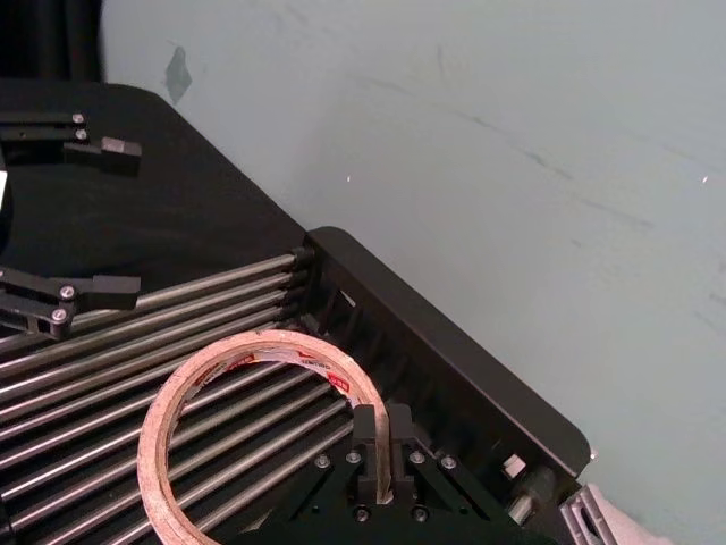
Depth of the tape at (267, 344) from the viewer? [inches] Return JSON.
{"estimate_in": 7.6}
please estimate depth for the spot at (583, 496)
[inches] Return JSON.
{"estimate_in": 11.1}
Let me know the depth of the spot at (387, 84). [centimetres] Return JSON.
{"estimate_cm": 37.8}
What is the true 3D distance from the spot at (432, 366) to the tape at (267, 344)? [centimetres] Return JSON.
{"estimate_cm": 10.8}
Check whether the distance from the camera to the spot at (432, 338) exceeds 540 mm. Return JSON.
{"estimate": false}
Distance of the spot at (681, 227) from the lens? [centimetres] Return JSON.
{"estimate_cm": 25.4}
